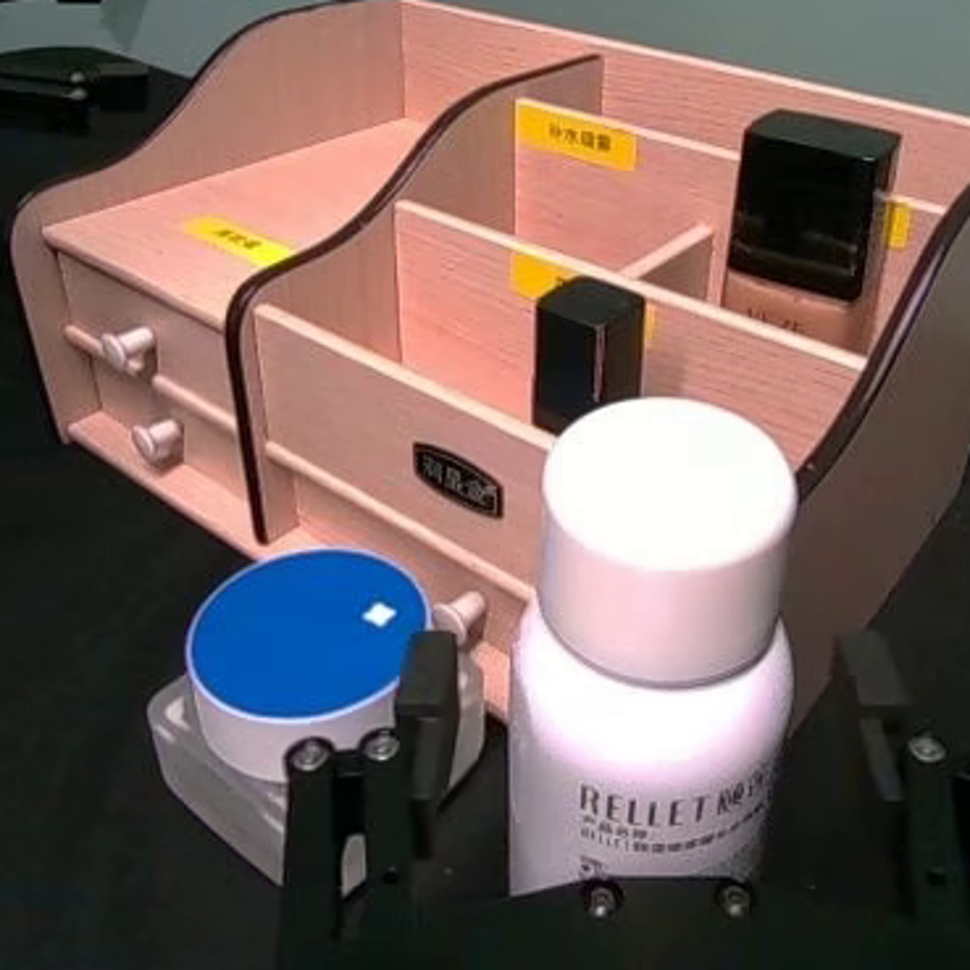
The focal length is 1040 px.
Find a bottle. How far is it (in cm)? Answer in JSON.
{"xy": [650, 669], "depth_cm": 12.8}
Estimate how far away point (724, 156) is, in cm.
31.8
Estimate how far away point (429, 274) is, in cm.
32.5
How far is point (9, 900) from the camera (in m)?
0.229
